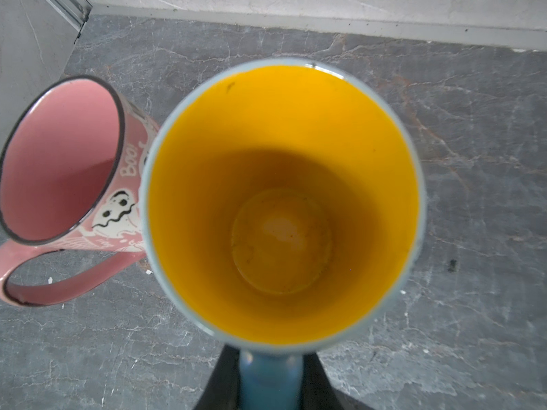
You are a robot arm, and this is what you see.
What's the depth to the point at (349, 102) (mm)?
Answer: 77
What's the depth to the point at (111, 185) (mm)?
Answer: 104
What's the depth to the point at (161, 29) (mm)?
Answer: 294
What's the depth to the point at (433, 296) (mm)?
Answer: 165
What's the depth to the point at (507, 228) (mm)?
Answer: 163
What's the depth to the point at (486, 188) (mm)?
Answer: 172
